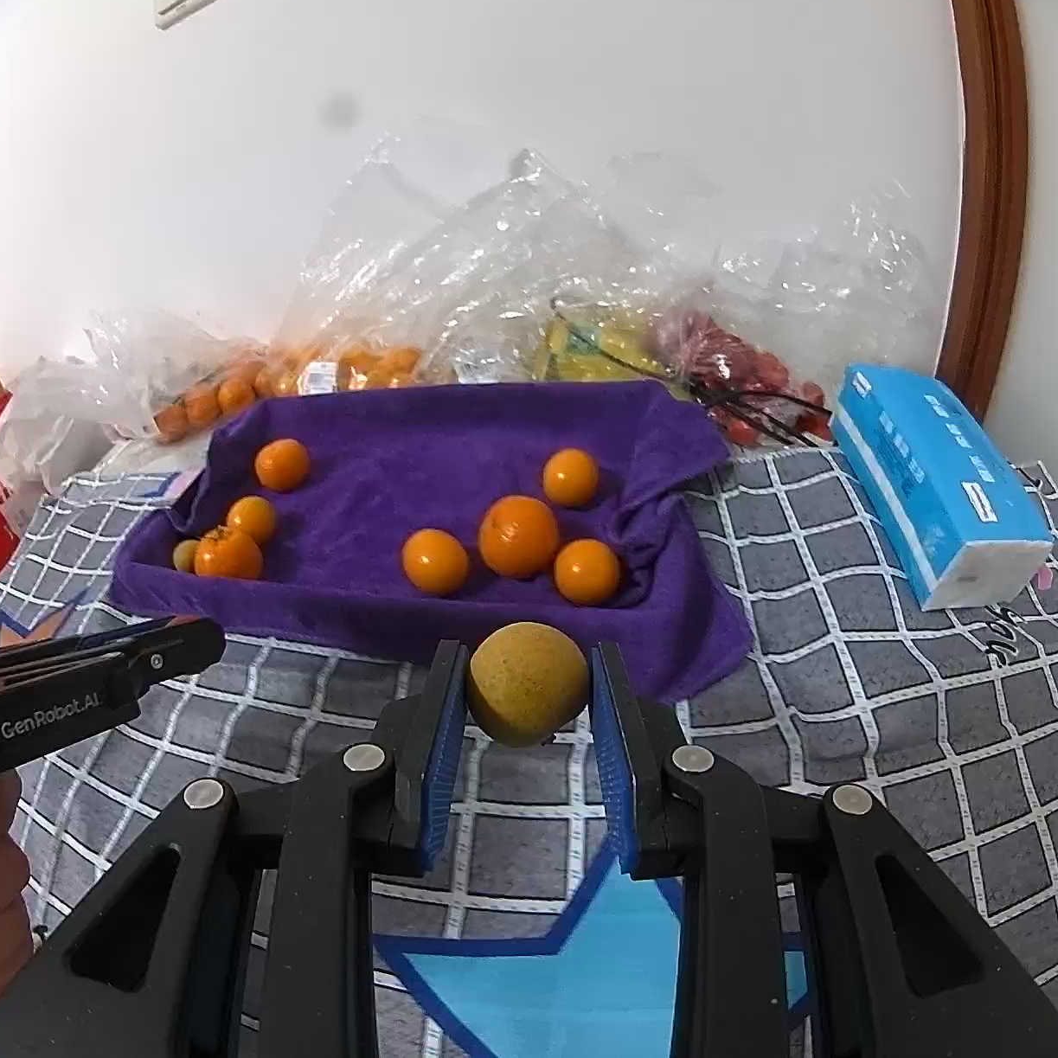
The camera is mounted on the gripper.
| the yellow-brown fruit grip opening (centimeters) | 3 |
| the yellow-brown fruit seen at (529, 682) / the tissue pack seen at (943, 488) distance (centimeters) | 24 |
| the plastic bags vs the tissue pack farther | plastic bags |
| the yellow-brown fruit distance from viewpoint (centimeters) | 10 |
